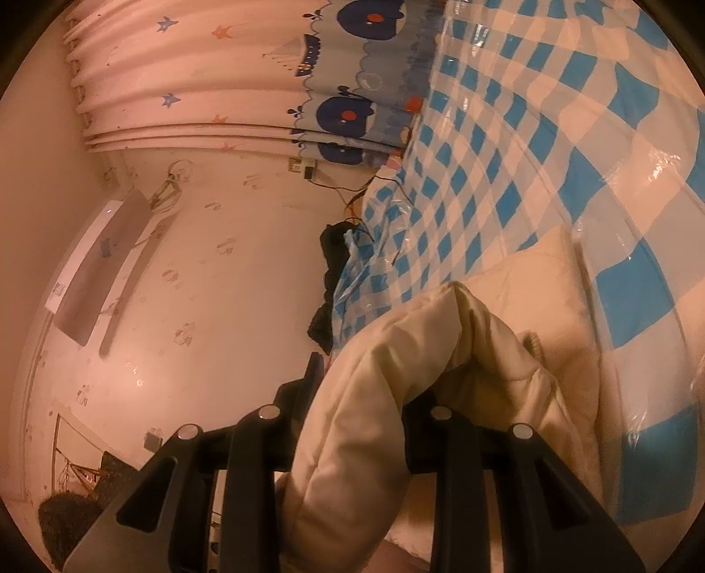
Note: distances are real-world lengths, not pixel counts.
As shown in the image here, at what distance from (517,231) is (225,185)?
5.443 feet

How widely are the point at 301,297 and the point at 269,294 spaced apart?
157mm

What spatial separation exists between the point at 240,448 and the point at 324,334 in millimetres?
1045

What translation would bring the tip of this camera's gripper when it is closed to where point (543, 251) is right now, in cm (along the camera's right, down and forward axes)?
(13.7, -6.8, 3.2)

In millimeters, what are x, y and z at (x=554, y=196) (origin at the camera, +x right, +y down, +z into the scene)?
(206, -102, 209)

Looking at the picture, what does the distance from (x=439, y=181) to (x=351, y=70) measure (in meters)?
0.577

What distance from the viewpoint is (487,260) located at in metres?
0.349

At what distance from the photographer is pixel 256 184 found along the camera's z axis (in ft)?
4.727

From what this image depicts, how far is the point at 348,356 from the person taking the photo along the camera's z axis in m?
0.083

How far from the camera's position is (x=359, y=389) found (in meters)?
0.072

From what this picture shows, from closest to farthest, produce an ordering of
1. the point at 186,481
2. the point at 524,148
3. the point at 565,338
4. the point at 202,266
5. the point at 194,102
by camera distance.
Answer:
the point at 186,481, the point at 565,338, the point at 524,148, the point at 194,102, the point at 202,266

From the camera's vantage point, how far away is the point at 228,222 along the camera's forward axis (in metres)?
1.420

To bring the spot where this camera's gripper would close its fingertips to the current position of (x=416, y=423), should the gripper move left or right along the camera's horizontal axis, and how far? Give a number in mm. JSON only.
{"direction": "right", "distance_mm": 19}

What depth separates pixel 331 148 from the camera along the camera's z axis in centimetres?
108.3

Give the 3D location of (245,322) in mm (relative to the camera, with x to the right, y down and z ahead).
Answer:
(-497, 123, 1169)

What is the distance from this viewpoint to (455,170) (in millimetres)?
544

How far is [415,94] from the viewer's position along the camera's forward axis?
2.549 ft

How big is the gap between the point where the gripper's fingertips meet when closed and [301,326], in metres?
1.107

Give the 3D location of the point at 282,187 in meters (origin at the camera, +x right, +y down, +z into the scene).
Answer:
(-0.418, -0.626, 1.447)

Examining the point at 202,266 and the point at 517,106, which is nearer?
the point at 517,106

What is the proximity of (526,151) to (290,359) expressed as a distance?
109.9 centimetres

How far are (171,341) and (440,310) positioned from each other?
4.318 feet

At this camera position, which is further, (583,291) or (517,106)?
(517,106)

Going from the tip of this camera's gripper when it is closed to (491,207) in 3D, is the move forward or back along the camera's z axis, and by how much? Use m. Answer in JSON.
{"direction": "forward", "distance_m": 0.239}

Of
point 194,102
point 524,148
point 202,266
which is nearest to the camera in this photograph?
point 524,148

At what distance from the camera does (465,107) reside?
0.459 meters
